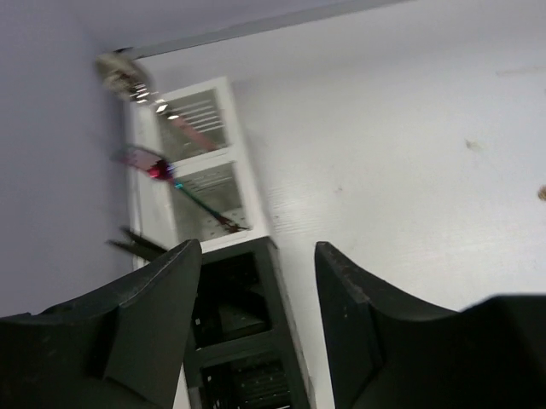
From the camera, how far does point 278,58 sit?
521 millimetres

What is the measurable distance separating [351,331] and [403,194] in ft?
1.339

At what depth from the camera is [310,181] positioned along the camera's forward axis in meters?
0.471

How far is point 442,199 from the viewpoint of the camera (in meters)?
0.447

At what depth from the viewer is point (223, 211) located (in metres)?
0.454

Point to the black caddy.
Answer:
[243, 328]

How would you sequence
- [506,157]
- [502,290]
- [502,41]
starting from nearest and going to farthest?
[502,290]
[506,157]
[502,41]

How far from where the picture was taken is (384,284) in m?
0.094

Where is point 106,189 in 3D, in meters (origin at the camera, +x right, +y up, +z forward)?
(-0.234, 0.029, 0.475)

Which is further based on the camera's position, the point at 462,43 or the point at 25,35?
the point at 462,43

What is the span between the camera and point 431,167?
18.05 inches

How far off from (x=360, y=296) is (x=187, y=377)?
0.900 feet

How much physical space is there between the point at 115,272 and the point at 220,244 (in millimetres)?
216

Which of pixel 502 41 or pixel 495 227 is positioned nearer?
pixel 495 227

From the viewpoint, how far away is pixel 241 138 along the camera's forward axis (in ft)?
1.159

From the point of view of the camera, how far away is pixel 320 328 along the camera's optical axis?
0.425 metres

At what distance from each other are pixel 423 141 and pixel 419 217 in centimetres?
11.0

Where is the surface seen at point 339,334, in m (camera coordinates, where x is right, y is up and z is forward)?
(0.021, -0.037, 0.099)
